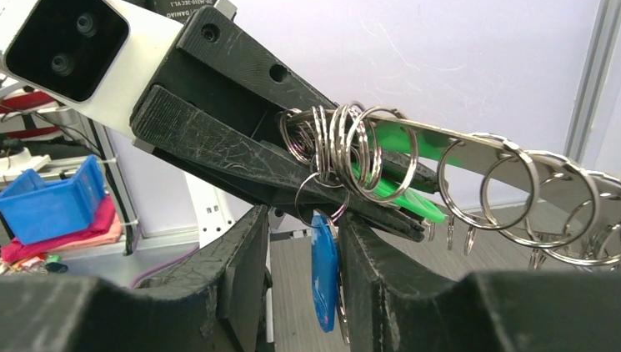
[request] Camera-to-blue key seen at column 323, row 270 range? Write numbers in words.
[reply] five inches
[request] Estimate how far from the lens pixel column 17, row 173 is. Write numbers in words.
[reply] forty-three inches
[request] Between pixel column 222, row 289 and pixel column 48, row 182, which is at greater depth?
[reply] pixel column 48, row 182
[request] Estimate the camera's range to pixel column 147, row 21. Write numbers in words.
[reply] six inches
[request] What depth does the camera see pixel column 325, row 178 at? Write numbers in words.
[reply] five inches
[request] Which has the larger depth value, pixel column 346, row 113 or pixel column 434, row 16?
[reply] pixel column 434, row 16
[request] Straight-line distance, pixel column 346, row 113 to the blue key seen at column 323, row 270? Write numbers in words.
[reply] two inches
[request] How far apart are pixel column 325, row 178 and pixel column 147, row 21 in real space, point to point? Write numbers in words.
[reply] four inches
